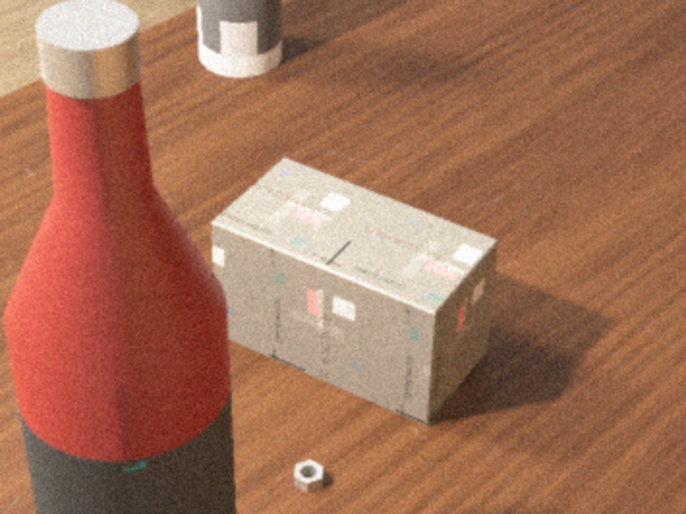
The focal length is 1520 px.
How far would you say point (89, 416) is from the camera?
0.52 m

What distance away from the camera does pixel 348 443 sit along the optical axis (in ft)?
2.45

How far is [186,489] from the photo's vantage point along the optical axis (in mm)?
554

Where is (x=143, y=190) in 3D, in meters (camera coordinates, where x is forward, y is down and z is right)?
(0.497, -0.021, -0.064)

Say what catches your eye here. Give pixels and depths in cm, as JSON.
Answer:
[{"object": "box", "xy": [354, 288], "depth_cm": 72.7}]

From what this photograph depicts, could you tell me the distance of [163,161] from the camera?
92.2cm

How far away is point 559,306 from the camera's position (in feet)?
2.71

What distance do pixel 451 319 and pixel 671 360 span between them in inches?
5.52

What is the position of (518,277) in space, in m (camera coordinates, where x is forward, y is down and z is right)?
(0.845, 0.011, 0.098)

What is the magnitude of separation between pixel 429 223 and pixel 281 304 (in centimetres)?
8.4

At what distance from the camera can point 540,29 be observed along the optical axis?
1051mm

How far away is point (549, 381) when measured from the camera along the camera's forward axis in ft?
2.56

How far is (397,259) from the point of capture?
2.414ft
